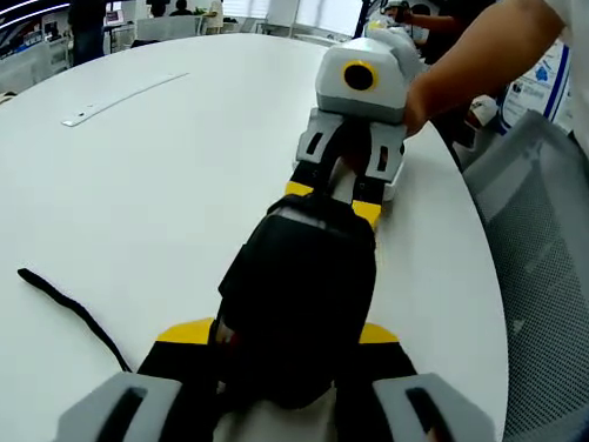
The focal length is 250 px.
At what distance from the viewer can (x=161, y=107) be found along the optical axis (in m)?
0.296

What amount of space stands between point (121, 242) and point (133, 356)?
0.082 metres

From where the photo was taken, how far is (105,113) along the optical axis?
265 mm

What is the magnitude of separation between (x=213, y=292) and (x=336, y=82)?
0.579 ft

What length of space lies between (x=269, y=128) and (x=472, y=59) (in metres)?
0.277

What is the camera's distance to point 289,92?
427mm

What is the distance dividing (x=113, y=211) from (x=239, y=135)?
0.165m

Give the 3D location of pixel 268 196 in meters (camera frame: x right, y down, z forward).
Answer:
(-0.022, -0.020, 0.207)

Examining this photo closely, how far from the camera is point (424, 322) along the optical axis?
0.493ft

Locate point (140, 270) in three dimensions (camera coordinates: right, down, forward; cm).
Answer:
(-9.8, 3.3, 13.4)

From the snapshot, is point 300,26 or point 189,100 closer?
point 189,100

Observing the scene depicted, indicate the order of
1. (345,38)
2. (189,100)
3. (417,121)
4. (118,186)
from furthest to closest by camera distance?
1. (345,38)
2. (189,100)
3. (417,121)
4. (118,186)

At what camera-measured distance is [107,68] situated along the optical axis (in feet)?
1.467

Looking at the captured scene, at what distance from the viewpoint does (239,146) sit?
254 mm

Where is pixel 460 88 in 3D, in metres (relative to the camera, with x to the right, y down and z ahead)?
(0.203, -0.157, 0.218)

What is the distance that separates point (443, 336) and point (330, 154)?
0.172 metres

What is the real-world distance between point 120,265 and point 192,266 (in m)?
0.051

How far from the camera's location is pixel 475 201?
311mm

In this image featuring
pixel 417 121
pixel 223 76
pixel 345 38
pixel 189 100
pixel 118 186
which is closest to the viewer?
pixel 118 186

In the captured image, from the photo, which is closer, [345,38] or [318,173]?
[318,173]

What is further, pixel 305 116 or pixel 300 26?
pixel 300 26

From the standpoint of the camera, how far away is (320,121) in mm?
206

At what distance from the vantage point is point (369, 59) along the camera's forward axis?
0.488ft
